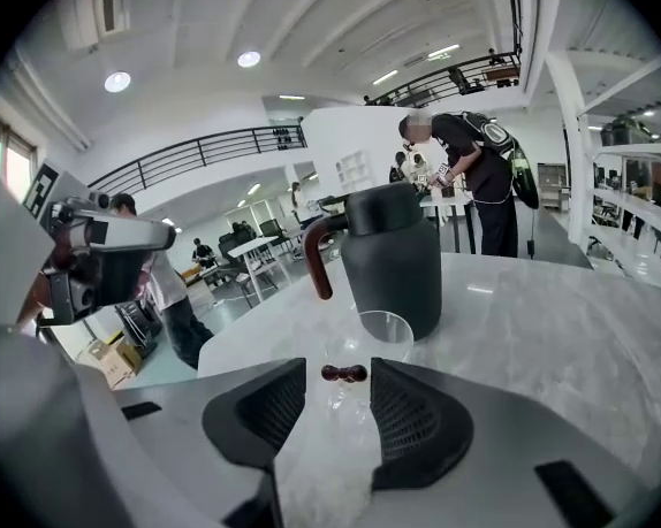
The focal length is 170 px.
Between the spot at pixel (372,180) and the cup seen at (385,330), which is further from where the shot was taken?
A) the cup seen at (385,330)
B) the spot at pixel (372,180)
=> B
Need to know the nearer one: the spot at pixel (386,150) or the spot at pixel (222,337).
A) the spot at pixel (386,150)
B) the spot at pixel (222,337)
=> B
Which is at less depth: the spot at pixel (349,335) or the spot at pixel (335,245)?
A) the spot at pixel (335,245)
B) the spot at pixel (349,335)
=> B
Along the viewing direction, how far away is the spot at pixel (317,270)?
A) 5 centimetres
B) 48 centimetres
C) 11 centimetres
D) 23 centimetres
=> D
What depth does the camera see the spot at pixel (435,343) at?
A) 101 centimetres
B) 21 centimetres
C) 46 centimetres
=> B
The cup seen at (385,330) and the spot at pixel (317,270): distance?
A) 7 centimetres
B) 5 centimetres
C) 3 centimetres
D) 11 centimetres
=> D
